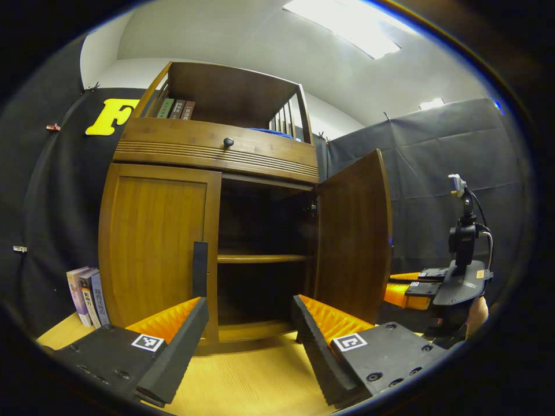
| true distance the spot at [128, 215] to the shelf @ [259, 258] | 33.4 centimeters |
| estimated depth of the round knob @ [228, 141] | 42.1 centimeters |
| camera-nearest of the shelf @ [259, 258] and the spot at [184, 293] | the spot at [184, 293] |
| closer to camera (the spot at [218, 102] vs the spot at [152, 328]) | the spot at [152, 328] |
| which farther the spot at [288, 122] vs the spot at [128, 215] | the spot at [288, 122] |
